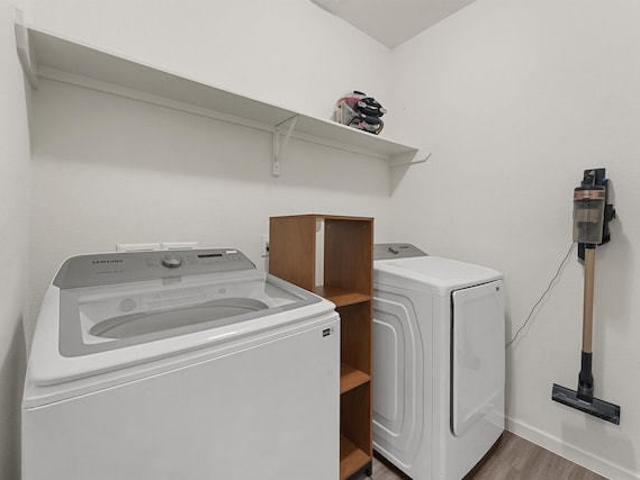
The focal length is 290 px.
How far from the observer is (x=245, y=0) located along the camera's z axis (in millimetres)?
1611

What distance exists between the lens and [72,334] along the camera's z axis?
650mm

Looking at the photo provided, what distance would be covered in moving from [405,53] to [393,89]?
0.26 m

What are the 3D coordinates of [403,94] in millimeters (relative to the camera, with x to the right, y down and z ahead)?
(658, -1139, 2249)

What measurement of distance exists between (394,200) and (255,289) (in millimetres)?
1527

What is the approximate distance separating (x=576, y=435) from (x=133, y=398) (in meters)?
1.96

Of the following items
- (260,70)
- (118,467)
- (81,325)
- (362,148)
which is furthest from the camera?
(362,148)

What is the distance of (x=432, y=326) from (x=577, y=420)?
995 mm

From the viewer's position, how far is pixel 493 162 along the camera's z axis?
172cm

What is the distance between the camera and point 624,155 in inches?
50.2

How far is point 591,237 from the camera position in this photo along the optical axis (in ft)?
4.11

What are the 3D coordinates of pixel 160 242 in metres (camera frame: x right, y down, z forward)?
(-0.74, 0.01, 1.39)

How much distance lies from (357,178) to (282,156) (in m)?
0.63

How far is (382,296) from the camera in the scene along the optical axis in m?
1.42

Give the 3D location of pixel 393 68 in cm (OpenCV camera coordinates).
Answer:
(60, -140, 234)

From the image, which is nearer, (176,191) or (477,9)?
(176,191)

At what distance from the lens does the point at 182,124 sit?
145 centimetres

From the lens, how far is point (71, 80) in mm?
1189

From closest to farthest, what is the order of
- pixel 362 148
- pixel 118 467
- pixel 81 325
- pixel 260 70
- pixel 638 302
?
pixel 118 467 → pixel 81 325 → pixel 638 302 → pixel 260 70 → pixel 362 148

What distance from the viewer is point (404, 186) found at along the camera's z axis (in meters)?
2.23

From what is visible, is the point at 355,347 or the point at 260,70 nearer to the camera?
the point at 355,347

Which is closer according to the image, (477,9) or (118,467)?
(118,467)

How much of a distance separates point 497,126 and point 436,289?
1.19 m
